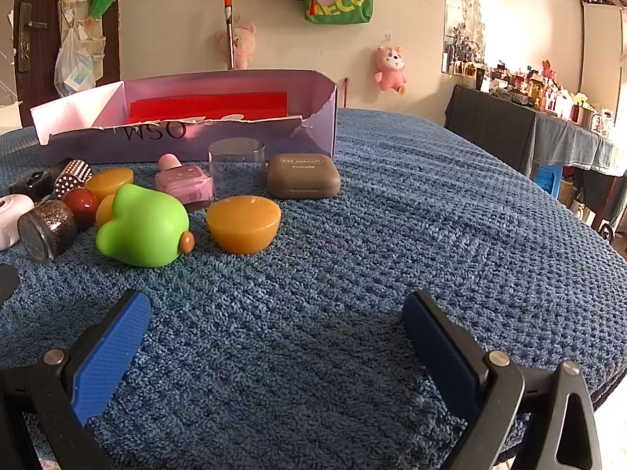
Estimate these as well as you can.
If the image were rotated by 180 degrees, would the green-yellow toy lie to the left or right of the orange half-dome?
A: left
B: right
B: right
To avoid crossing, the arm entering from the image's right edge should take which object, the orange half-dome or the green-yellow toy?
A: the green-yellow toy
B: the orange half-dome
B: the orange half-dome
